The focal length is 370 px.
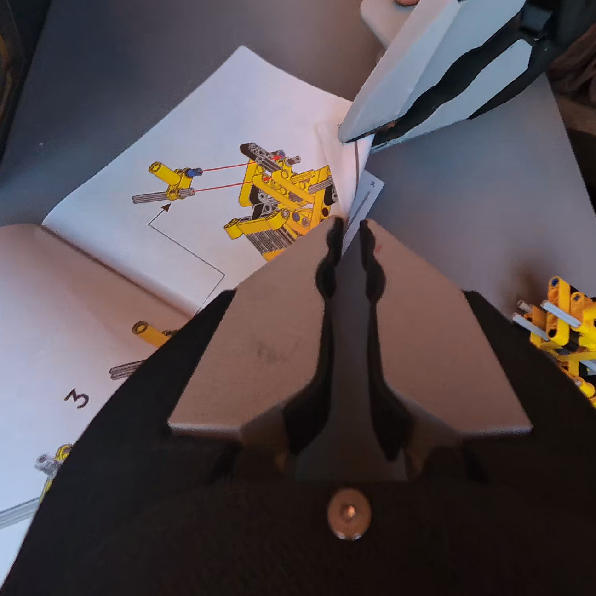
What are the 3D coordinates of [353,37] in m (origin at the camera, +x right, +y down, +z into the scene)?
(0.038, -0.179, 0.230)

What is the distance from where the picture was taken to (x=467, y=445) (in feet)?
0.203

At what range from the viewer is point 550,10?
136mm

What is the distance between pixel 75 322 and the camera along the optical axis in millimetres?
139

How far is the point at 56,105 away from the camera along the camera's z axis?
15.9cm

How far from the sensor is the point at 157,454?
0.068 m

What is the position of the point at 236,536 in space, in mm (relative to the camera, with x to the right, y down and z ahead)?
(-7, 30, 53)

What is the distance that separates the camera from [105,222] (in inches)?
5.98

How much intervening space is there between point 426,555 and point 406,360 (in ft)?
0.112

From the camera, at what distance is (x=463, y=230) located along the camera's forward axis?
21.6 cm

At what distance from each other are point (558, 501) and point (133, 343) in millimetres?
128

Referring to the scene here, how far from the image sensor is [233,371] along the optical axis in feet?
0.260

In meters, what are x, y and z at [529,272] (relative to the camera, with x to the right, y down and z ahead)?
(0.156, -0.018, 0.227)

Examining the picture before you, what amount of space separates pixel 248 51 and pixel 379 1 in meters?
0.081

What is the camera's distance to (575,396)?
6.5cm
